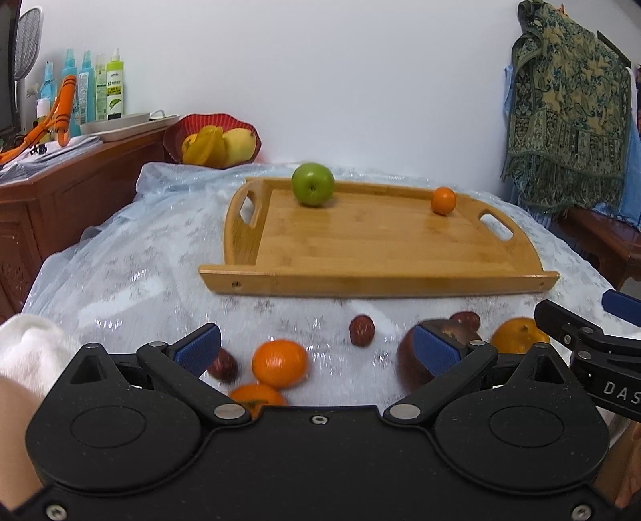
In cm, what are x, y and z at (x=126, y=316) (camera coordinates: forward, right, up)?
(21.5, -16.5, -5.5)

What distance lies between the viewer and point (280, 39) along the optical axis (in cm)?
60.6

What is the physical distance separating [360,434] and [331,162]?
2.533 feet

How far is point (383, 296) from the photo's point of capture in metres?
0.259

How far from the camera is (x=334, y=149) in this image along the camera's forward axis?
75.6cm

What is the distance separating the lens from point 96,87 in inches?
19.23

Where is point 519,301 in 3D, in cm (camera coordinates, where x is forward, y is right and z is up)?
(26.7, 21.6, -5.2)

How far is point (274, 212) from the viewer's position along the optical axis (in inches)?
15.01

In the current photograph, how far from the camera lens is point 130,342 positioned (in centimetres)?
19.3

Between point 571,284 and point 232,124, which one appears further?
point 232,124

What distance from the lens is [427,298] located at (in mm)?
266

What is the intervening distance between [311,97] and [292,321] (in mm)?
638

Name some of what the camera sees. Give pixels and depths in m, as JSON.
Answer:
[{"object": "cabinet", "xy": [80, 188], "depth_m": 0.329}]

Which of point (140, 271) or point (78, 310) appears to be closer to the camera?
point (78, 310)

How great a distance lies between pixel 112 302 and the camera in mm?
227

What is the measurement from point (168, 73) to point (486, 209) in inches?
32.02

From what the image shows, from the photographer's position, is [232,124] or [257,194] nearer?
[257,194]

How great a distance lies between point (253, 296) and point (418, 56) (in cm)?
73.7
